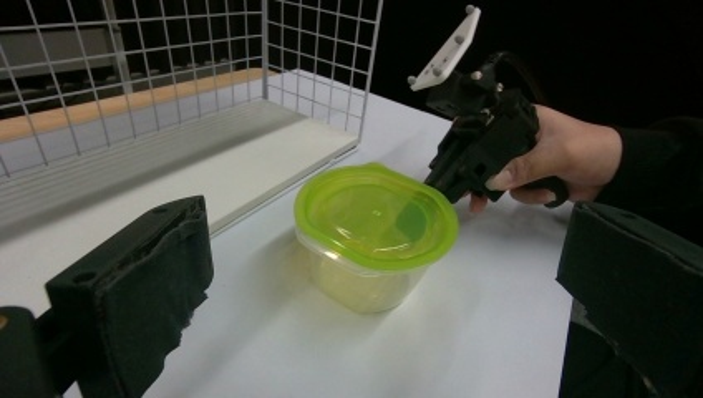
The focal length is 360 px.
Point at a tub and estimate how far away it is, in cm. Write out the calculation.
Position in the image: (375, 219)
Opposite edges: (317, 281), (412, 179)
Size in pixels = √((412 − 317)² + (281 − 179)²) = 139 px
Real size ≈ 9.7 cm
Depth = focal length × real size / size in pixels = 360 × 9.7 / 139 = 25.1 cm
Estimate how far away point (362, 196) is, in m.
0.249
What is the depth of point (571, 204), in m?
0.396
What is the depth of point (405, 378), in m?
0.208
